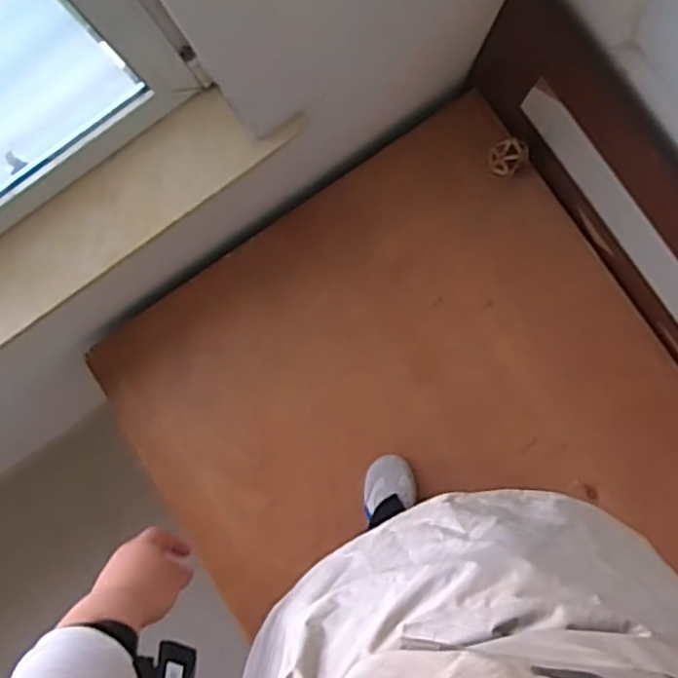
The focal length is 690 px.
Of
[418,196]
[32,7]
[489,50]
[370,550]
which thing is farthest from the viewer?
[418,196]

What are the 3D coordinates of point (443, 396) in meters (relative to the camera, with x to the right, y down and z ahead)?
(0.208, 0.115, 1.382)

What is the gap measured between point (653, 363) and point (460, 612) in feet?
3.381

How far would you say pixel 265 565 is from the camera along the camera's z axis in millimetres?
1341

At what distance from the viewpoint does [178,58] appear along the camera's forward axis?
1.040 m

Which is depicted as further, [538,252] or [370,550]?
[538,252]

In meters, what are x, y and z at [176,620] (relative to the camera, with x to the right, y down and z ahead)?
(-0.285, 0.495, 1.222)

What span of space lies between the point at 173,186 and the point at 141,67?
0.673 feet

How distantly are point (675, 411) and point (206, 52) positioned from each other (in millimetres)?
1018

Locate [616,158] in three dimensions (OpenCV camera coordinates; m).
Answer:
(0.482, -0.315, 1.209)

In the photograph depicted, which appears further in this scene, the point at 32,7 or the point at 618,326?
the point at 618,326

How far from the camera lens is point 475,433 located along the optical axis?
1354 mm

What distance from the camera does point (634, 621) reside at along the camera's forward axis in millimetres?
398

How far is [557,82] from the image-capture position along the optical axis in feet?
4.016

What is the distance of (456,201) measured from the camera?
1.391 m

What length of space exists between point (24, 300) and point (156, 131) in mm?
359

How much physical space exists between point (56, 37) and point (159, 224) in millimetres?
373

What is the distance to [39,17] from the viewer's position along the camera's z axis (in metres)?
1.162

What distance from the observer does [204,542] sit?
1338 mm

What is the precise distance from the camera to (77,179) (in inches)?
44.77

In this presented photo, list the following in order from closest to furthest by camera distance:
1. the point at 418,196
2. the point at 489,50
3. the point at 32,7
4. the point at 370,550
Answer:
1. the point at 370,550
2. the point at 32,7
3. the point at 489,50
4. the point at 418,196

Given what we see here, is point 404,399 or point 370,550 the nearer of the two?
point 370,550

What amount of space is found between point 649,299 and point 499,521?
910mm
